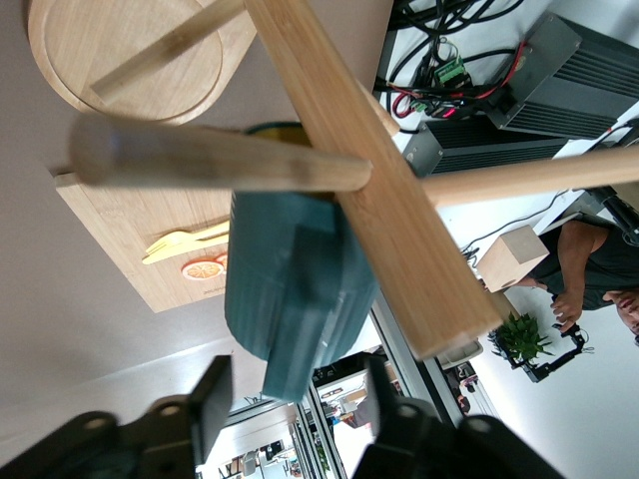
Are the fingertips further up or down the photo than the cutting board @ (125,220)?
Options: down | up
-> down
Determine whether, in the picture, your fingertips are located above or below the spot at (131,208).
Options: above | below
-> below
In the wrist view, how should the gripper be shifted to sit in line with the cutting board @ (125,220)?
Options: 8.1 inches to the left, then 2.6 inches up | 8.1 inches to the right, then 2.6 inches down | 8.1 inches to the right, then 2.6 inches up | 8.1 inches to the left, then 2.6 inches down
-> 8.1 inches to the left, then 2.6 inches up
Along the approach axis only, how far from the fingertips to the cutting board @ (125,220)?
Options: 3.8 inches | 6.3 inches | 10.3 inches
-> 10.3 inches
